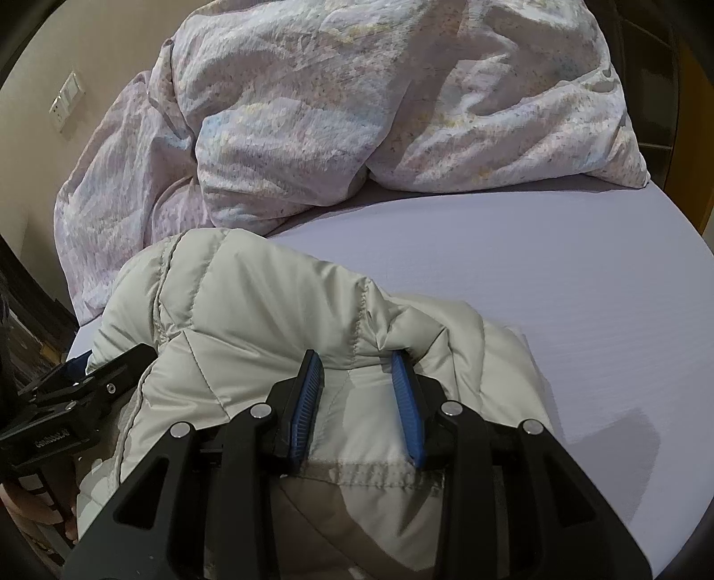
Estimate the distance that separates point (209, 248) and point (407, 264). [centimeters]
Roughly 14.9 centimeters
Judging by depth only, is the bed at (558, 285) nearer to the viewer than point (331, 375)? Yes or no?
No
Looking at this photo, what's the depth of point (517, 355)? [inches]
Roughly 4.2 inches
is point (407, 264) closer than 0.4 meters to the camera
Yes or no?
Yes
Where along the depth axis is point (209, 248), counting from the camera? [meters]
Roughly 0.129 meters
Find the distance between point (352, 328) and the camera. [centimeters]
Roughly 11.3 centimeters
